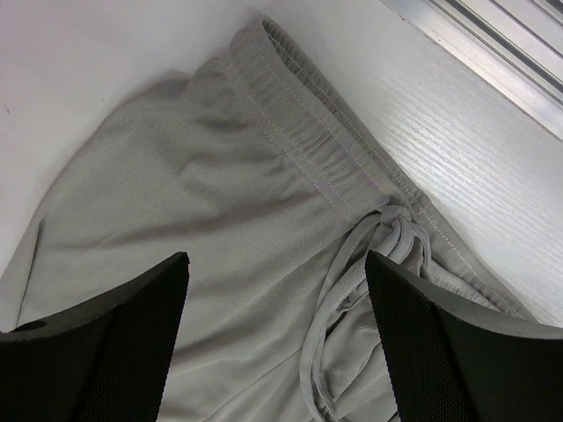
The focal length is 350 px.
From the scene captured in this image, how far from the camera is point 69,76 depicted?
0.707ft

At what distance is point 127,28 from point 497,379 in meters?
0.234

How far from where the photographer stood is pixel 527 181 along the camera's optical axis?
0.641ft

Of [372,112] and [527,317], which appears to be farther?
[527,317]

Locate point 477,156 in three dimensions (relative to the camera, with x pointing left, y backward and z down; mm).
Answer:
(-113, -195, -32)

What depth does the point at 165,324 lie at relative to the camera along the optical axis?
4.64 inches

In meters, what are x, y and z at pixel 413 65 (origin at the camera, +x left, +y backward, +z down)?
(-0.072, -0.184, -0.079)

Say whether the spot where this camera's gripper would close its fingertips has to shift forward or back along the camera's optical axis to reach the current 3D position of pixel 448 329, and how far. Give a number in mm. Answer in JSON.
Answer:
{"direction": "back", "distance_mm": 71}

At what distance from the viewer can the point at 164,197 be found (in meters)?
0.230

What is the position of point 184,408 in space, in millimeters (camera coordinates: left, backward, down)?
(83, -297, 171)

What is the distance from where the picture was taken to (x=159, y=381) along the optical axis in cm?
11.3

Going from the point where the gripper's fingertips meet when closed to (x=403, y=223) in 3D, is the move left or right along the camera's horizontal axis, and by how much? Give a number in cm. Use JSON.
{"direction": "right", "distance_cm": 7.1}

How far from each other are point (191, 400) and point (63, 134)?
233 millimetres

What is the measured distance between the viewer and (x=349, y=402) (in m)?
0.258

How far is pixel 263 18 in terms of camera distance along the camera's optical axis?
18.2 centimetres

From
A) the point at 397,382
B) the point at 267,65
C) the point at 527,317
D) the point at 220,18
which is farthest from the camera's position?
the point at 527,317

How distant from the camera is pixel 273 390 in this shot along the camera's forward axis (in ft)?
0.883

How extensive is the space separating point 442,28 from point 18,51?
0.829ft

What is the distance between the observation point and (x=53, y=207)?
0.250m

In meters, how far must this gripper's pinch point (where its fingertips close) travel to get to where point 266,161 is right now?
0.070

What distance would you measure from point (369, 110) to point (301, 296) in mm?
126

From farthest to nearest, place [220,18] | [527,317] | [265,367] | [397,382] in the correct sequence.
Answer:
[265,367] → [527,317] → [220,18] → [397,382]

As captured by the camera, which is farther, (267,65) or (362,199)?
(362,199)

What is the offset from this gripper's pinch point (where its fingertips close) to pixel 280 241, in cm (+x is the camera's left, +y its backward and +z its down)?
(-0.2, -6.6, -0.2)

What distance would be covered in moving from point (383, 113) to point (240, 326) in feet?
0.570
